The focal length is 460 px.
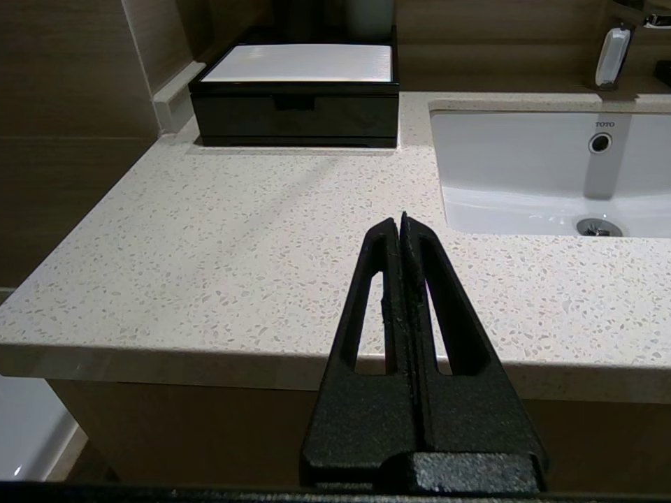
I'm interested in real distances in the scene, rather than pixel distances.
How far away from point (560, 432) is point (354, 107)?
13.61 inches

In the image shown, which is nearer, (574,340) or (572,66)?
(574,340)

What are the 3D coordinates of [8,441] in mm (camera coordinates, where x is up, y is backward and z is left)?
(-200, -494, 343)

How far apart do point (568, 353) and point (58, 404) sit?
1.753ft

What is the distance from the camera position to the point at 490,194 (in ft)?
2.114

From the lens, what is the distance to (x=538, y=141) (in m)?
0.605

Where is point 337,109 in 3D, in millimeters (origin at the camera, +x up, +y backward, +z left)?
(145, -466, -3)

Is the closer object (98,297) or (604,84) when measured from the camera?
(98,297)

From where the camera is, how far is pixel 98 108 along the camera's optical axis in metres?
0.518

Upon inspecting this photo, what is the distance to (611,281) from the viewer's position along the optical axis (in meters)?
0.311

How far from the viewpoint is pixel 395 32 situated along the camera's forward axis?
24.88 inches

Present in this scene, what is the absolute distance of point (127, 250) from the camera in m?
0.372

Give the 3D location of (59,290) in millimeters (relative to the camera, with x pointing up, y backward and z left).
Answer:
(-28, -341, 200)

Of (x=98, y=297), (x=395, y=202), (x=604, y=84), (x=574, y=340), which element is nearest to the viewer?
(x=574, y=340)

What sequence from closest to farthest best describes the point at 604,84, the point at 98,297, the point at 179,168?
the point at 98,297 → the point at 179,168 → the point at 604,84

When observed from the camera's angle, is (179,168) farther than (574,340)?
Yes

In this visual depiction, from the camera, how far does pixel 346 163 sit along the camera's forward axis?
46.7 centimetres

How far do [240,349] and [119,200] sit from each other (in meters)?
0.225

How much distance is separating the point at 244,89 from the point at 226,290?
0.233 m

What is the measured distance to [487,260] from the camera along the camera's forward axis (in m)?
0.336

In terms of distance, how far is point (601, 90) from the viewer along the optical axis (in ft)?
1.951

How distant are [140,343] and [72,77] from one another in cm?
35.2

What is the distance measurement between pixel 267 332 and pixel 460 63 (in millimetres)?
533
